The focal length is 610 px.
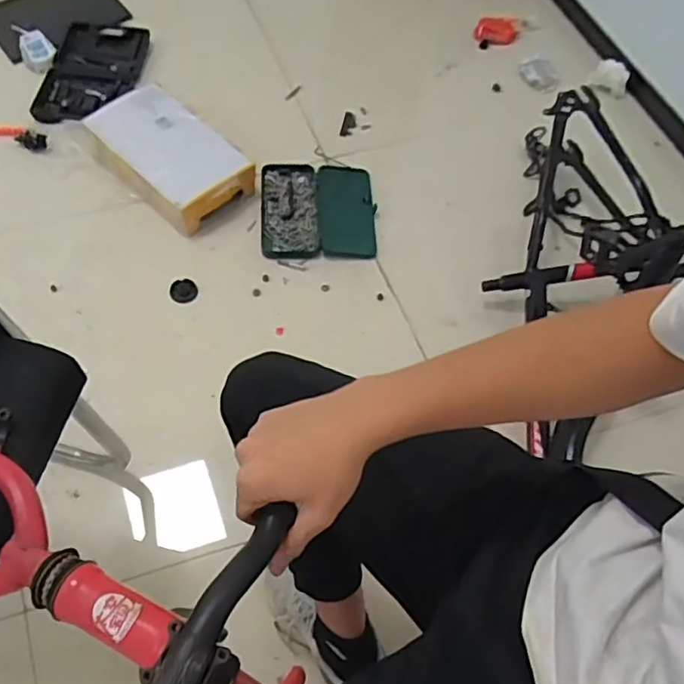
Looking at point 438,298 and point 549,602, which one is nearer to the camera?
point 549,602

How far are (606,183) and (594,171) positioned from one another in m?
0.044

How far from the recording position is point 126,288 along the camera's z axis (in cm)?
121.0

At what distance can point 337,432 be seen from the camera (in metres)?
0.398

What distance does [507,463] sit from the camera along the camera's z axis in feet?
1.771

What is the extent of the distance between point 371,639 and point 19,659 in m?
0.529

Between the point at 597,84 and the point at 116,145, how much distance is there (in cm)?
120.2

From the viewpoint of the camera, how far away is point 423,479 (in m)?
0.549

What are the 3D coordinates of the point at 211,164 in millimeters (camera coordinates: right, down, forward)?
(-290, -375, 1361)

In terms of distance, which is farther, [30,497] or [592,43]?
[592,43]

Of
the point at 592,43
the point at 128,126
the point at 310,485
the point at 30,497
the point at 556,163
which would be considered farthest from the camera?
the point at 592,43

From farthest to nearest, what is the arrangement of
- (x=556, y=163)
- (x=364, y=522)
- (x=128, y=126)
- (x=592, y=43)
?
(x=592, y=43), (x=556, y=163), (x=128, y=126), (x=364, y=522)

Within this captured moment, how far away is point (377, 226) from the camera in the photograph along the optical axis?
4.454 feet

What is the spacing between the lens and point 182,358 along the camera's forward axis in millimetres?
1172

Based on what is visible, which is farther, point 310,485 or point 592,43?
point 592,43

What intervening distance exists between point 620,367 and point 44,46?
157.0cm

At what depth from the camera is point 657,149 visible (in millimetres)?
1630

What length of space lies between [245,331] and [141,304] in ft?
0.700

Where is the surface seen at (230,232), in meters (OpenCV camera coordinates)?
(-0.236, -0.221, 1.287)

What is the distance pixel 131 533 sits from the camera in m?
0.995

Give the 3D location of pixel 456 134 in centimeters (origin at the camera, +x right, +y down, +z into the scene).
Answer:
(25.8, -47.2, 154.9)

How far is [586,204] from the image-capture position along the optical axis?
142.1 centimetres

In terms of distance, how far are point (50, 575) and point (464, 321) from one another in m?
1.003
